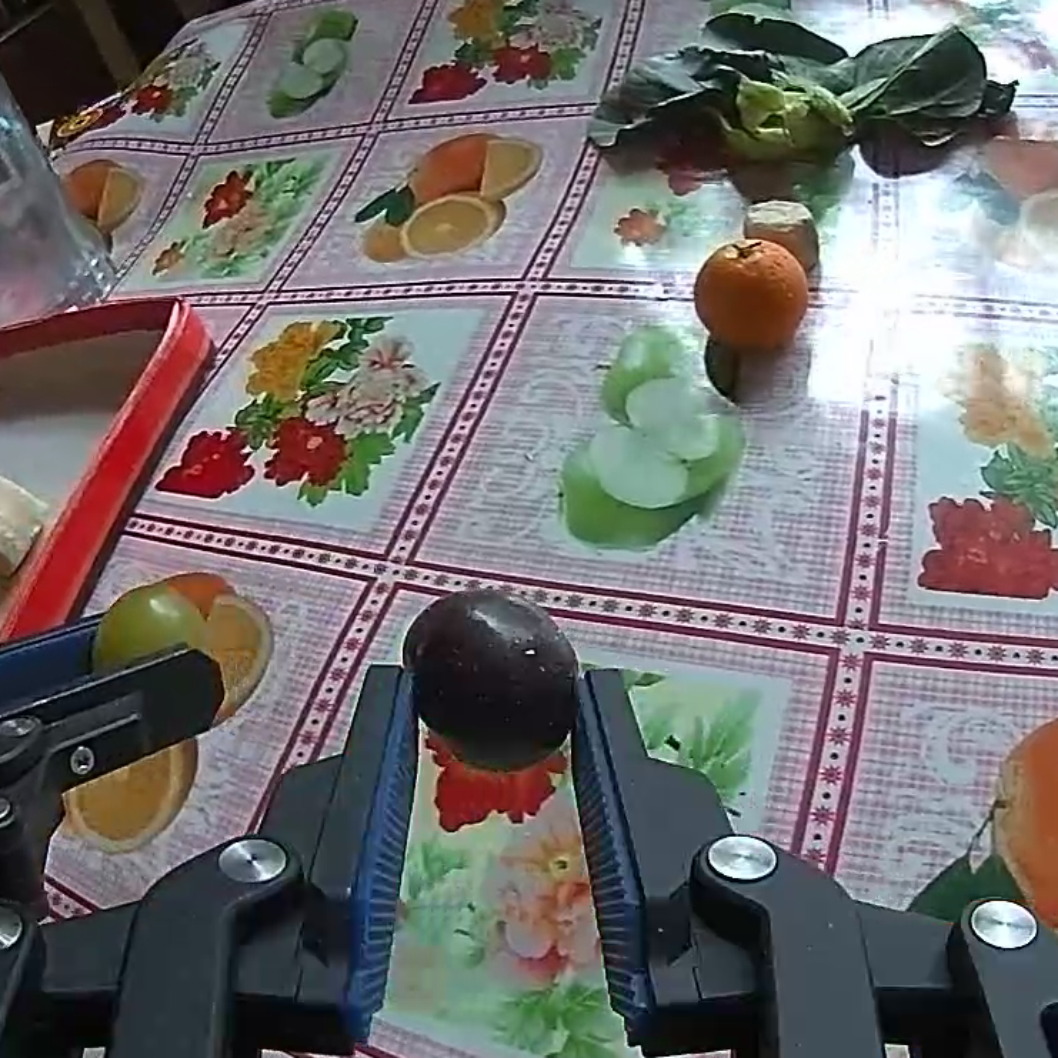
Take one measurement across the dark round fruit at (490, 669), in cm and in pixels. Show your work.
Physical size ≈ 2.7 cm
Edges: (490, 593), (490, 770)
Size in pixels = 770 − 593 = 177 px
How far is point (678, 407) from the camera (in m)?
0.25
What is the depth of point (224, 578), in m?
0.26
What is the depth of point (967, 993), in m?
0.06
